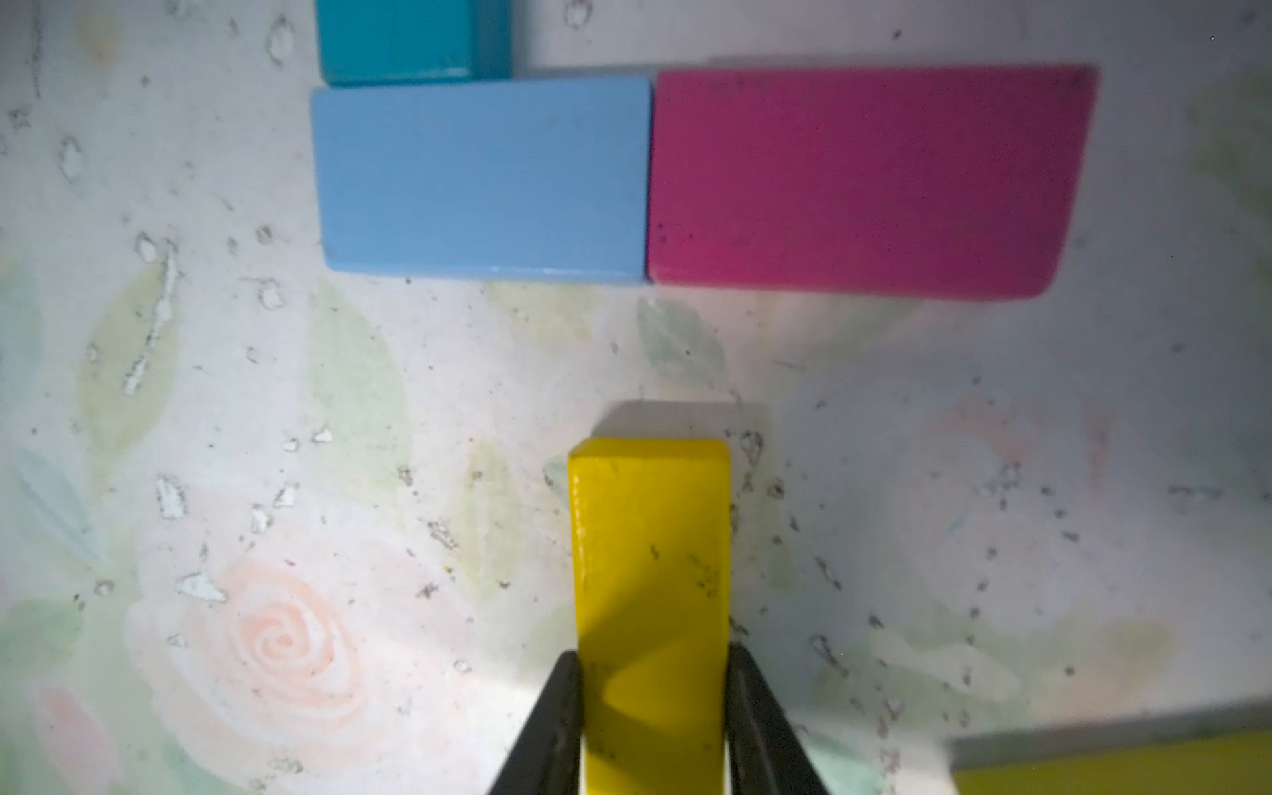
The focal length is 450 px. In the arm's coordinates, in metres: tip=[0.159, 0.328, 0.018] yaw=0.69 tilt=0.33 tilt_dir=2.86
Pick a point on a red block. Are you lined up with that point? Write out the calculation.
Red block: at (854, 180)
Spot straight below the gripper: (659, 663)
Gap right in the picture ≈ 0.028 m
Gap up in the picture ≈ 0.086 m
Picture right, in the arm's axes = (cos(yaw), sin(yaw)) = (cos(0.69), sin(0.69)) = (0.771, 0.637)
Picture up, in the arm's axes = (-sin(yaw), cos(yaw)) = (-0.637, 0.771)
Move = gap right * picture right + gap up * picture up = 0.028 * (0.771, 0.637) + 0.086 * (-0.637, 0.771) = (-0.033, 0.084) m
New position = tip + move = (0.159, 0.328) + (-0.033, 0.084) = (0.126, 0.412) m
Distance to move = sqrt((-0.033)^2 + 0.084^2) = 0.090 m
Lined up (within 0.02 m)? 0.090 >= 0.02, so no
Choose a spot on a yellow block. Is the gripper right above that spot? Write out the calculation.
Yellow block: at (646, 487)
Spot straight below the gripper: (659, 663)
Gap right in the picture ≈ -0.002 m
Gap up in the picture ≈ 0.040 m
Picture right, in the arm's axes = (cos(yaw), sin(yaw)) = (cos(0.69), sin(0.69)) = (0.771, 0.637)
Picture up, in the arm's axes = (-sin(yaw), cos(yaw)) = (-0.637, 0.771)
Move = gap right * picture right + gap up * picture up = -0.002 * (0.771, 0.637) + 0.040 * (-0.637, 0.771) = (-0.027, 0.030) m
New position = tip + move = (0.159, 0.328) + (-0.027, 0.030) = (0.132, 0.358) m
Distance to move = sqrt((-0.027)^2 + 0.030^2) = 0.040 m
Lined up (within 0.02 m)? 0.040 >= 0.02, so no
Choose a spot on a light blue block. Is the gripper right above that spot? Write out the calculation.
Light blue block: at (479, 180)
Spot straight below the gripper: (659, 663)
Gap right in the picture ≈ -0.030 m
Gap up in the picture ≈ 0.087 m
Picture right, in the arm's axes = (cos(yaw), sin(yaw)) = (cos(0.69), sin(0.69)) = (0.771, 0.637)
Picture up, in the arm's axes = (-sin(yaw), cos(yaw)) = (-0.637, 0.771)
Move = gap right * picture right + gap up * picture up = -0.030 * (0.771, 0.637) + 0.087 * (-0.637, 0.771) = (-0.079, 0.048) m
New position = tip + move = (0.159, 0.328) + (-0.079, 0.048) = (0.080, 0.376) m
Distance to move = sqrt((-0.079)^2 + 0.048^2) = 0.092 m
Lined up (within 0.02 m)? 0.092 >= 0.02, so no
